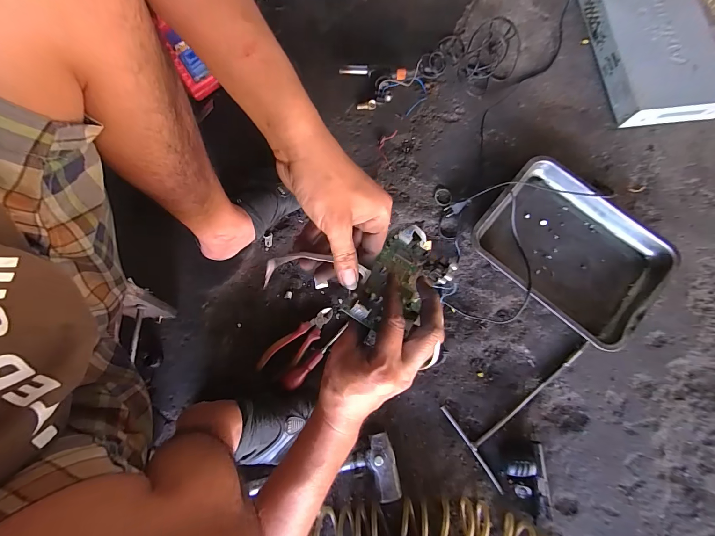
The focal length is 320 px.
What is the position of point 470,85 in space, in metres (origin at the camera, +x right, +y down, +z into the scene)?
(0.259, -0.420, 0.735)

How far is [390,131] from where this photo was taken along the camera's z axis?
0.718 metres

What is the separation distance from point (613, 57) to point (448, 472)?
3.124 feet

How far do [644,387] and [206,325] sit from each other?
860mm

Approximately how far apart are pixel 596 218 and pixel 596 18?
0.489m

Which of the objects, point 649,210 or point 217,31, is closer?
point 217,31

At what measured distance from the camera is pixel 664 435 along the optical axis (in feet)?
1.971

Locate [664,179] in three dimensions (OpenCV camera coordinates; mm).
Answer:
(678, -196, 706)

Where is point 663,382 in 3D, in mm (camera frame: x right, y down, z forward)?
(593, 222, 620)

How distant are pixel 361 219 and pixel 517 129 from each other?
617mm

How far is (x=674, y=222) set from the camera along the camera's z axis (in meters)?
0.685

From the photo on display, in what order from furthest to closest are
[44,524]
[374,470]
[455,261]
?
1. [455,261]
2. [374,470]
3. [44,524]

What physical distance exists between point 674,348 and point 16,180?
0.991m

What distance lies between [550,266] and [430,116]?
42.0 cm

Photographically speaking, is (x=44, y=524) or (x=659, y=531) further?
(x=659, y=531)

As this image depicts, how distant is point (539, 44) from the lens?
768mm

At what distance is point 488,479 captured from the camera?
1.914 feet

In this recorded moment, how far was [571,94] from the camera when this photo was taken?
0.741 metres

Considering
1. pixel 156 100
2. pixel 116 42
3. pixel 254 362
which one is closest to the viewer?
pixel 116 42

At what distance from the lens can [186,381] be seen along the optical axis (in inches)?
23.44

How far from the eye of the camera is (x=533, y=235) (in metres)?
0.679

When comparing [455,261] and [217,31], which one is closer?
[217,31]

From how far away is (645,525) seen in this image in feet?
1.856
